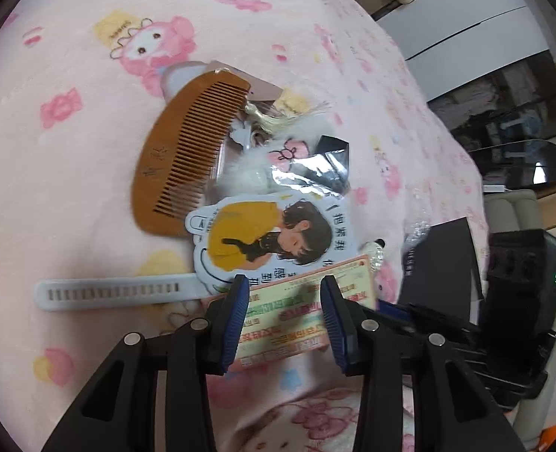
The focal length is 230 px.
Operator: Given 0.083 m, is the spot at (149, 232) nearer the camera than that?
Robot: nope
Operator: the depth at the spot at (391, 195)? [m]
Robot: Its depth is about 0.300 m.
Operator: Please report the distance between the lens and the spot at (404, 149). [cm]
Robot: Depth: 38.7 cm.
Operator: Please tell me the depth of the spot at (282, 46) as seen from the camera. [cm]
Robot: Maybe 20.1 cm.
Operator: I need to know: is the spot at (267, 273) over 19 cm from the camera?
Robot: nope
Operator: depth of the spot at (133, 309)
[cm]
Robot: The camera is 9.5 cm from the spot at (133, 309).
